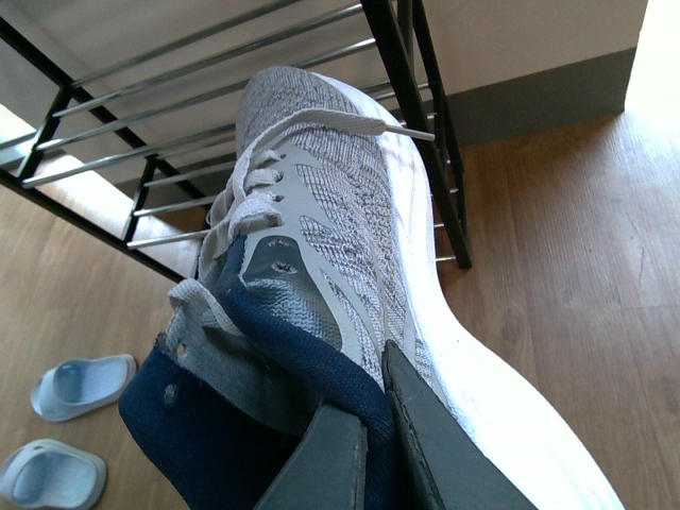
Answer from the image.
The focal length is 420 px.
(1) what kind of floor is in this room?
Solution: brown wood-look floor
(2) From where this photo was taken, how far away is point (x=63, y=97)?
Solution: It's about 541 millimetres away.
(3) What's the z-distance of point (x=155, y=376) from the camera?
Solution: Around 107 millimetres.
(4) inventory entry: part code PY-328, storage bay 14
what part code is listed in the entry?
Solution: PY-328
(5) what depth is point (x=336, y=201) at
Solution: Somewhere near 136 millimetres.
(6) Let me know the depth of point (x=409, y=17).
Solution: Approximately 349 millimetres.
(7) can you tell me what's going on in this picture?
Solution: a gripper is holding a sneaker by its collar, with a metal rack behind it and a pair of slip-ons down below.
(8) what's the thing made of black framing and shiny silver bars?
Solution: it's a metal rack.
